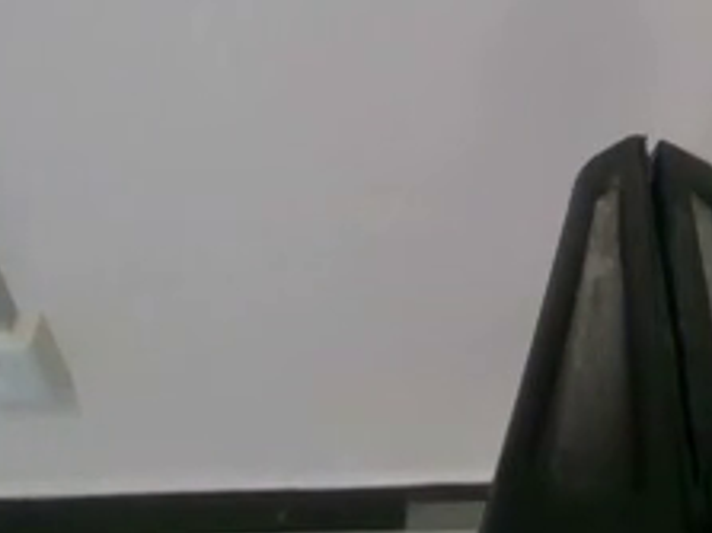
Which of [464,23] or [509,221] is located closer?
[464,23]

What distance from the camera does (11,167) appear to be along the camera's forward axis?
2.882 ft

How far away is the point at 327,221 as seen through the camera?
0.89 m

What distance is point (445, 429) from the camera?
1073 mm

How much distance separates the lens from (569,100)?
77.3 centimetres

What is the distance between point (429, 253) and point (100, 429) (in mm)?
412

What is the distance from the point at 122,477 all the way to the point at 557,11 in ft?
2.32

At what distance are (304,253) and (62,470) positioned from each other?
1.375 ft

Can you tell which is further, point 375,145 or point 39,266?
point 39,266

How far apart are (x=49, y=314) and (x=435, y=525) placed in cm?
46.6

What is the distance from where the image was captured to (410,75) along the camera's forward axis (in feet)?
2.54

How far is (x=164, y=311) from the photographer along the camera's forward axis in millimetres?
982

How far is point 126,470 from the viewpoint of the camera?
1160 mm

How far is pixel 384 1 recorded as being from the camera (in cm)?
73.6

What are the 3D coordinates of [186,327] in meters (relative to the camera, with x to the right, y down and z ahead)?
(-0.146, 0.054, 0.993)

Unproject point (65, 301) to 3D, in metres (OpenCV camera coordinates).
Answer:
(-0.245, 0.029, 0.981)

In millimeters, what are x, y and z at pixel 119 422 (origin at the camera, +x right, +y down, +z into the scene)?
(-224, 153, 1102)

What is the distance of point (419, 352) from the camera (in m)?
0.99

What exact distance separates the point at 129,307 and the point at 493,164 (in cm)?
36.0

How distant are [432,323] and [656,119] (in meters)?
0.30
